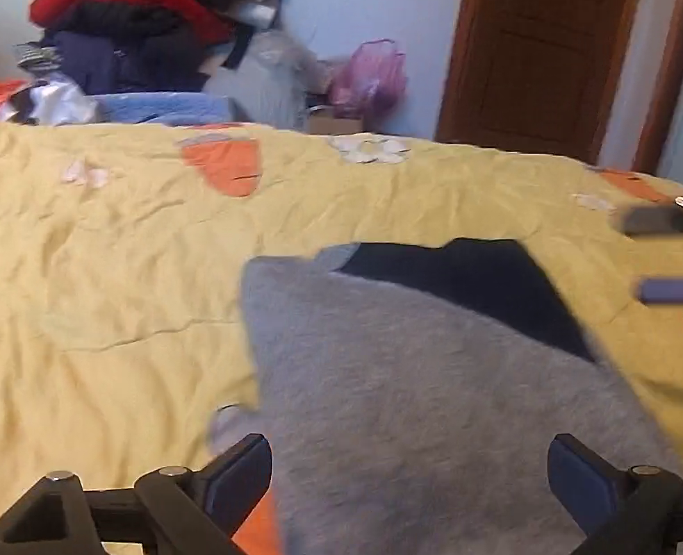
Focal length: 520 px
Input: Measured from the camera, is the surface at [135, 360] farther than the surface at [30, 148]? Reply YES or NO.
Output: NO.
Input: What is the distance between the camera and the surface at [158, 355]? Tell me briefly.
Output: It's roughly 297 mm from the lens.
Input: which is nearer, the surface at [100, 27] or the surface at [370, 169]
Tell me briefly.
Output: Closer: the surface at [370, 169]
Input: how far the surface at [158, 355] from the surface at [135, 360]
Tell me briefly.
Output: Best guess: 15 mm.
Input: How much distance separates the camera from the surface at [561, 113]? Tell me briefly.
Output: I'd estimate 2356 mm.
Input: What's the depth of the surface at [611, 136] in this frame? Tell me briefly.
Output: Estimated at 2400 mm.
